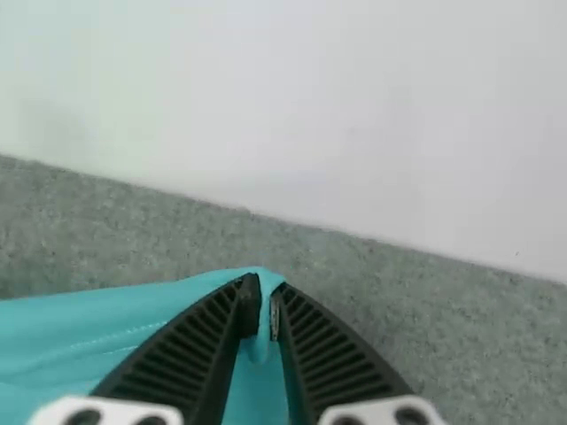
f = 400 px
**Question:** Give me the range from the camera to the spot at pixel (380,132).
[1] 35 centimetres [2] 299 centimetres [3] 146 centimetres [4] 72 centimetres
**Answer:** [1] 35 centimetres

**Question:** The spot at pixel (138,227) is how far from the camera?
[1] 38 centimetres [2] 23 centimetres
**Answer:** [1] 38 centimetres

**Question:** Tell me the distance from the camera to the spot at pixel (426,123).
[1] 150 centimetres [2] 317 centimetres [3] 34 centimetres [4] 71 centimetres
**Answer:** [3] 34 centimetres

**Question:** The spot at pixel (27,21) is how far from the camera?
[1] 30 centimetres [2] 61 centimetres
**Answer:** [1] 30 centimetres

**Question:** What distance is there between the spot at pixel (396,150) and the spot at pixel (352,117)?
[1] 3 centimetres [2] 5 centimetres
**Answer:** [2] 5 centimetres

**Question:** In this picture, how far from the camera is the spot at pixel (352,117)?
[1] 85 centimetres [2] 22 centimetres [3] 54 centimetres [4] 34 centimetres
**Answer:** [4] 34 centimetres

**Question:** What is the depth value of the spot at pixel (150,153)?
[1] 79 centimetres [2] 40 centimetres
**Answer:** [2] 40 centimetres

